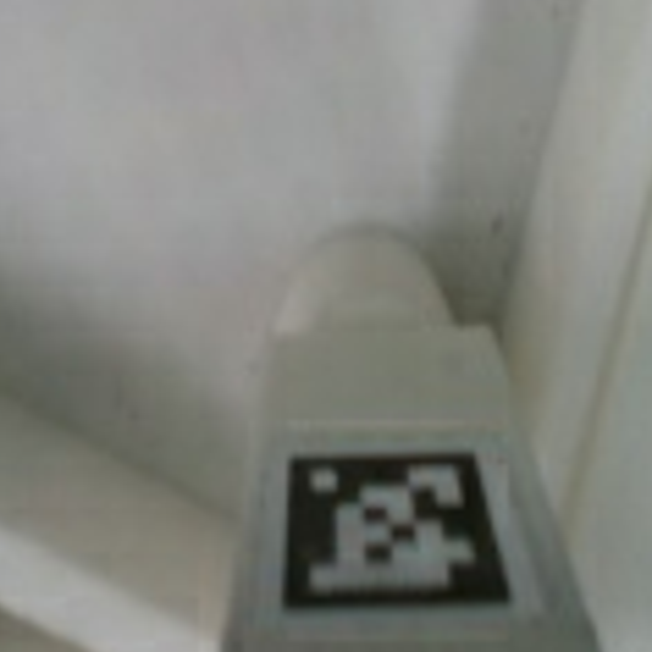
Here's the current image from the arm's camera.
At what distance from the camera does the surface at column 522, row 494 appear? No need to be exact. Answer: approx. 8 centimeters
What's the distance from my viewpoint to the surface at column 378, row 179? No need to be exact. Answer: approx. 14 centimeters
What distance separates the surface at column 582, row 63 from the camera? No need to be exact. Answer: approx. 13 centimeters
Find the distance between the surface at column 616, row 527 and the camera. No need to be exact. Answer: approx. 12 centimeters
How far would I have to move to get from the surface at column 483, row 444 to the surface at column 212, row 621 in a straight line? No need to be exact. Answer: approx. 5 centimeters
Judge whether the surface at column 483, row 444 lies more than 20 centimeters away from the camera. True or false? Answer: false
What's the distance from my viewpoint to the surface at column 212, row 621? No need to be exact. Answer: approx. 13 centimeters
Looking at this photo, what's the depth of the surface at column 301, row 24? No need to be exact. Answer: approx. 14 centimeters
